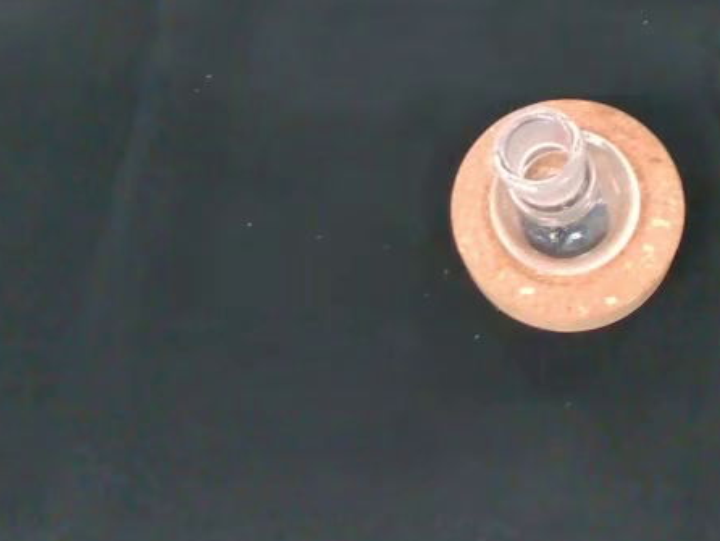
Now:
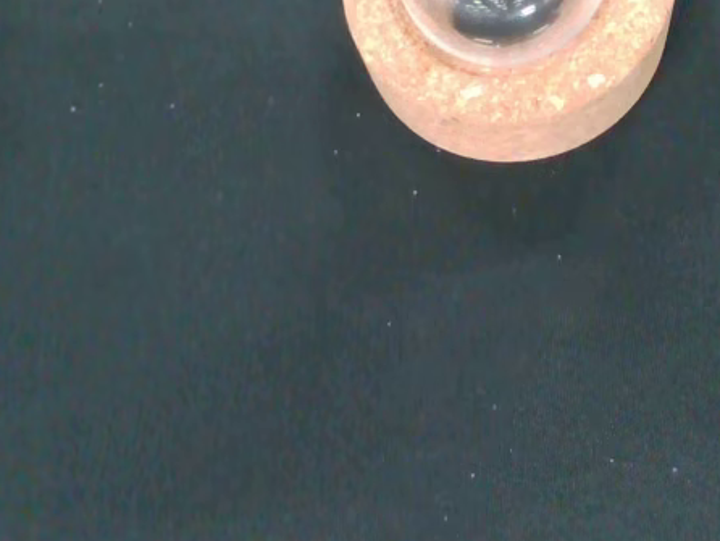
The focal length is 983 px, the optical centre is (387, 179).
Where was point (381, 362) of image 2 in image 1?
[436, 452]
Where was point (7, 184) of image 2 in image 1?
[198, 271]
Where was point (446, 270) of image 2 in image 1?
[490, 397]
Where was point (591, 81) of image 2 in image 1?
[608, 300]
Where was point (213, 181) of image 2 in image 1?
[340, 299]
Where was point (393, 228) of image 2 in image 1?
[458, 359]
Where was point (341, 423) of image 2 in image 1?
[402, 488]
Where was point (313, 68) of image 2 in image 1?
[422, 231]
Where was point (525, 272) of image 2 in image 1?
[543, 410]
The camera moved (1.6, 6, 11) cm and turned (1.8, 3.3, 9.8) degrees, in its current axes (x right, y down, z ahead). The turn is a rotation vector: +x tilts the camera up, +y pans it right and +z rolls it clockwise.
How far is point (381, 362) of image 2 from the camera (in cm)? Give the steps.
In image 1: (436, 452)
Lens distortion: small
Corrected for the turn = (436, 452) rotated by (-1.8, -3.3, -9.8) degrees = (428, 477)
Shift in y = 477 - 362 = 115 px
Pixels from centre = 477 - 179 = 298 px
Depth = (focal length · move down - pixels from centre · move ahead) / shift = (983 · 6 - 298 · 11) / 115 = (5898 - 3278) / 115 = 2620 / 115 = 22.8 cm
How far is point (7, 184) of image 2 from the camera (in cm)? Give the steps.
In image 1: (198, 271)
Lens distortion: small
Corrected for the turn = (198, 271) rotated by (-1.8, -3.3, -9.8) degrees = (159, 340)
Shift in y = 340 - 184 = 156 px
Pixels from centre = 340 - 179 = 161 px
Depth = (focal length · move down - pixels from centre · move ahead) / shift = (983 · 6 - 161 · 11) / 156 = (5898 - 1771) / 156 = 4127 / 156 = 26.5 cm
